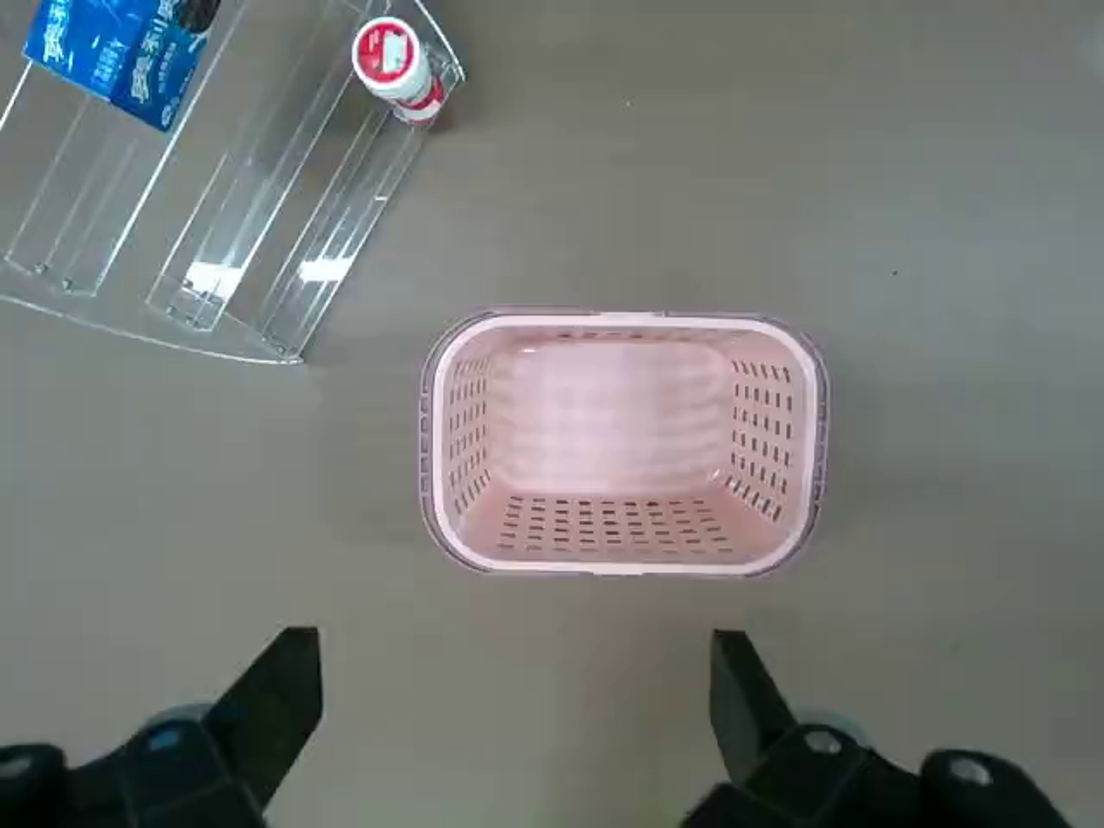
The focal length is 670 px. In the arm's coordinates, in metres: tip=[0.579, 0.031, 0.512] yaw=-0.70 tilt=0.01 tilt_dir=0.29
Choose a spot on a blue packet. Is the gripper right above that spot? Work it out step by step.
Blue packet: at (111, 52)
Where the gripper would land: (551, 415)
Error right in the image ≈ -0.246 m
Error up in the image ≈ 0.236 m
Image right, in the arm's axes = (cos(yaw), sin(yaw)) = (cos(-0.70), sin(-0.70)) = (0.765, -0.644)
Image up, in the arm's axes = (-sin(yaw), cos(yaw)) = (0.644, 0.765)
Move = error right * image right + error up * image up = -0.246 * (0.765, -0.644) + 0.236 * (0.644, 0.765) = (-0.036, 0.339) m
Goal = tip + move = (0.579, 0.031) + (-0.036, 0.339) = (0.543, 0.370) m
Distance to move = sqrt((-0.036)^2 + 0.339^2) = 0.341 m
Lined up (within 0.02 m)? 0.341 >= 0.02, so no
